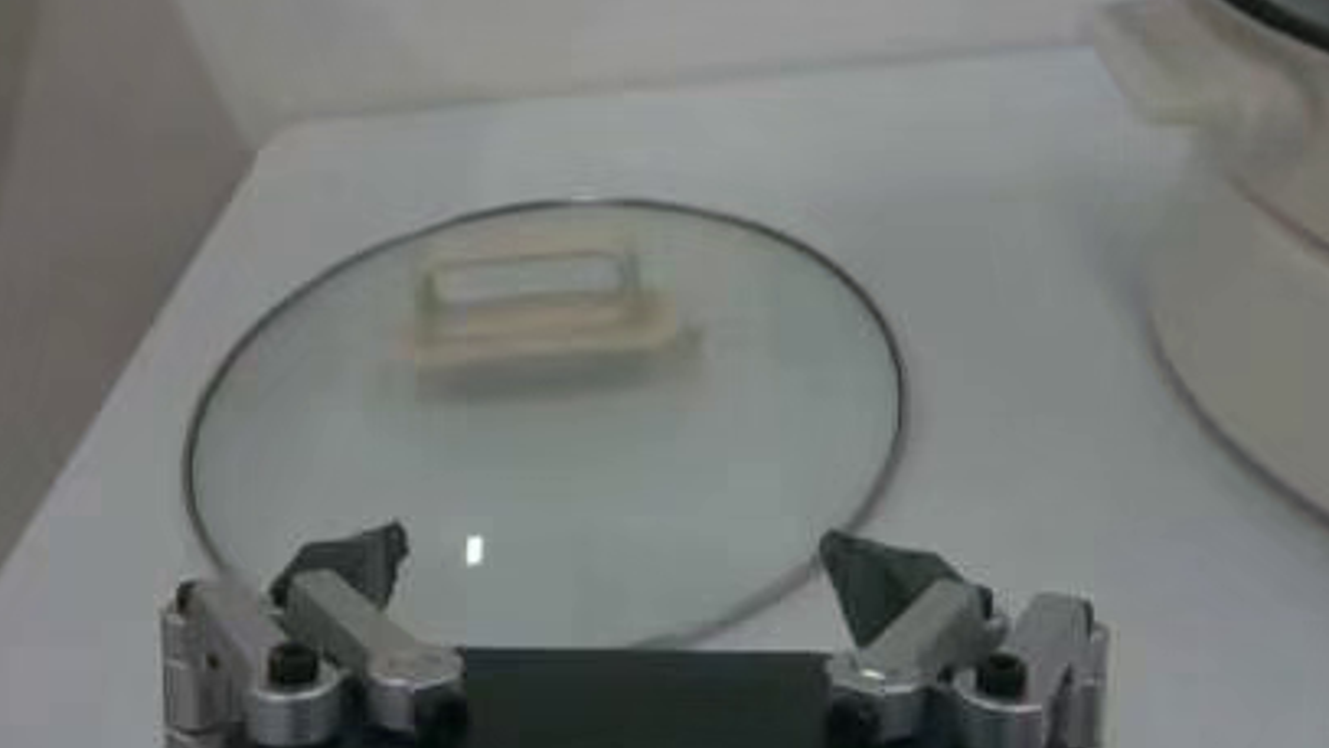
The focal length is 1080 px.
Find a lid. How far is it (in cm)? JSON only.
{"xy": [582, 383], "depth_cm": 42.7}
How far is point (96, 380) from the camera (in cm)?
80.2
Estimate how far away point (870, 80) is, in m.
0.620
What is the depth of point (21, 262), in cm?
75.3
